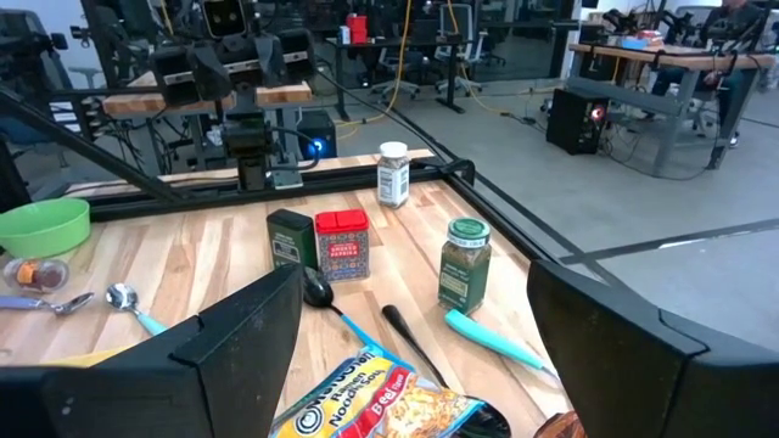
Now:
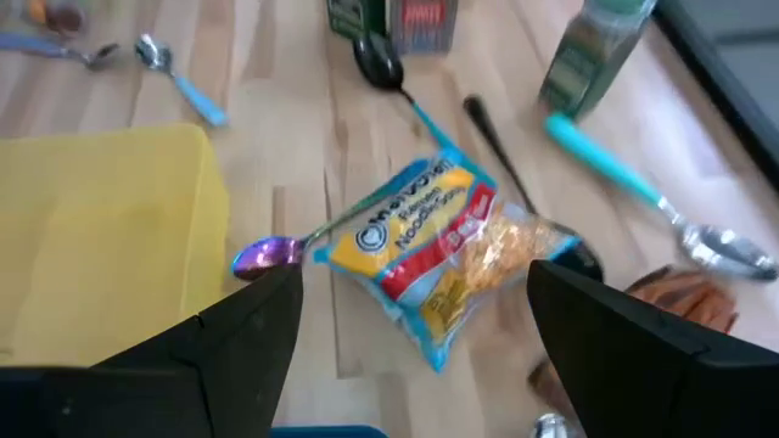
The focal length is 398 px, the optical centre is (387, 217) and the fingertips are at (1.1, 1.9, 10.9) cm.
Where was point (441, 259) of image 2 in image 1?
[369, 428]
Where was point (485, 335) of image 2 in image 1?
out of view
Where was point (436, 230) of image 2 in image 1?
[363, 404]
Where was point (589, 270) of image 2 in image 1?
[495, 426]
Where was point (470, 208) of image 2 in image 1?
[388, 384]
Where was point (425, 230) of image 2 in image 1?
[354, 406]
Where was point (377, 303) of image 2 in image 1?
out of view
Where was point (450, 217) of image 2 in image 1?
[373, 392]
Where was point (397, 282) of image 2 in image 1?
out of view
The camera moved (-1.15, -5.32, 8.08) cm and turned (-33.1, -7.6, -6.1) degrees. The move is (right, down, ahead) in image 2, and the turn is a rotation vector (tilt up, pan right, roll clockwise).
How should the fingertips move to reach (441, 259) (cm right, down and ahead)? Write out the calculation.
Same point in image 1: (369, 428)
Lens distortion: small
With the camera's turn undone = (369, 428) rotated by (33.1, 7.6, 6.1) degrees = (414, 181)
Disparity in y = 181 − 259 = -78 px
Pixels from centre = 181 − 217 = -36 px
Depth = (focal length × move down − pixels from centre × move ahead) ÷ disparity = (398 × (-5.32) − (-36) × 8.08) ÷ (-78) = (-2117.36 − (-290.88)) ÷ (-78) = -1826.48 ÷ (-78) = 23.4 cm
Right of the camera = (x − centre x) × depth ÷ focal length = (441 − 387) × 23.4 ÷ 398 = 3.2 cm
Down from the camera = (y − centre y) × depth ÷ focal length = (259 − 217) × 23.4 ÷ 398 = 2.5 cm
From the fingertips = (right, down, depth) − fingertips = (3.2, 2.5, 23.4) − (1.1, 1.9, 10.9) = (2.1, 0.6, 12.5) cm
Between the fingers? no
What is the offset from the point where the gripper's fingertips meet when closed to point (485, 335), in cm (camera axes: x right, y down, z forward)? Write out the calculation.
Same point in image 1: out of view, so can't triangulate
Depth ≈ 26.8 cm
Right of the camera = (x − centre x) × depth ÷ focal length = (485 − 387) × 26.8 ÷ 398 = 6.6 cm
Down from the camera = (y − centre y) × depth ÷ focal length = (335 − 217) × 26.8 ÷ 398 = 7.9 cm
From the fingertips = (right, down, depth) − fingertips = (6.6, 7.9, 26.8) − (1.1, 1.9, 10.9) = (5.5, 6.0, 15.9) cm
Between the fingers? no
